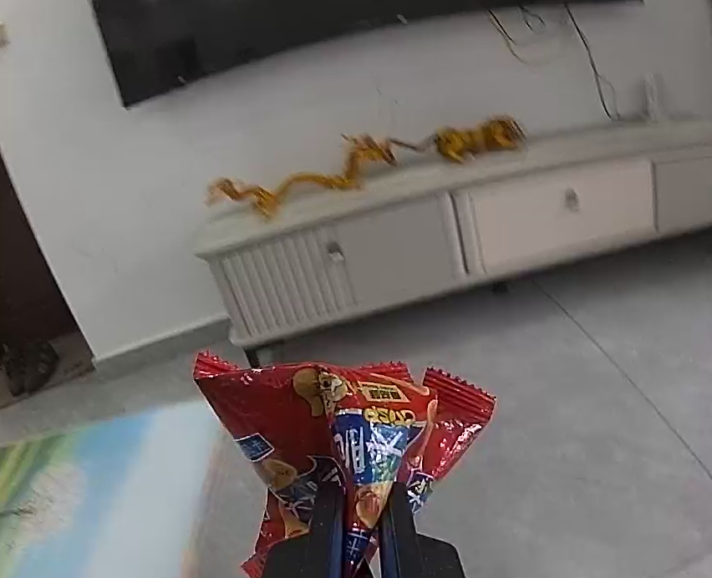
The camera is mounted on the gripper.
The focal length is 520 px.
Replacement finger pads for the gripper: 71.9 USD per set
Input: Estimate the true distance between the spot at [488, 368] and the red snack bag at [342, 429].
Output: Straight-line distance, the spot at [488, 368] to the red snack bag at [342, 429]: 3.6 ft.
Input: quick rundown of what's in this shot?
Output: A gripper is pinching a shiny red snack packet in a room with a grey tiled floor, a long pale cabinet with yellow-orange figures on top, and a dark screen on the wall.
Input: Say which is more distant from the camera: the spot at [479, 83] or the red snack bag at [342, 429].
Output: Seen from the camera, of the spot at [479, 83] and the red snack bag at [342, 429] the further one is the spot at [479, 83].
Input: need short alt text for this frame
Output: Gripper holding a red snack packet in front of a pale TV cabinet.
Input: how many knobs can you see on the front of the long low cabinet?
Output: Two knobs
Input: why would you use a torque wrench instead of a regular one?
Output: It lets you tighten a fastener to a set torque so it's neither too loose nor overtightened.
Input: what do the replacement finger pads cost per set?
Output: 71.9 USD
